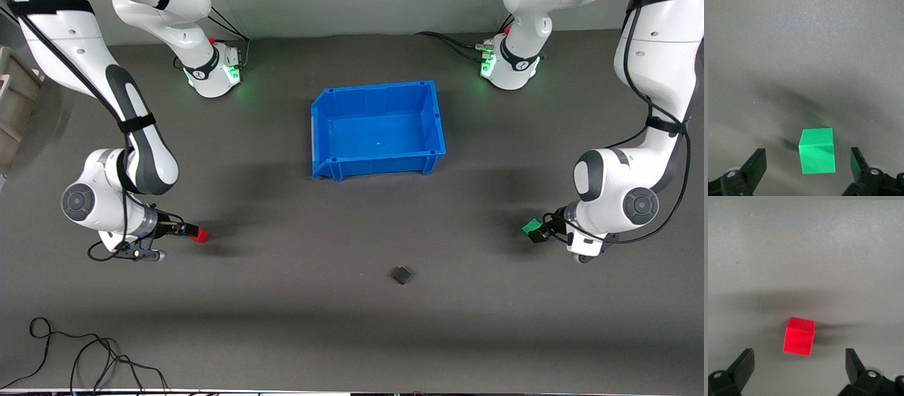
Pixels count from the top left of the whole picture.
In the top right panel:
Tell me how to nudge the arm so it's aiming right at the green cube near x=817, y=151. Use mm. Before approaching the green cube near x=817, y=151, the arm must first move 10 millimetres to the right and 11 millimetres up.
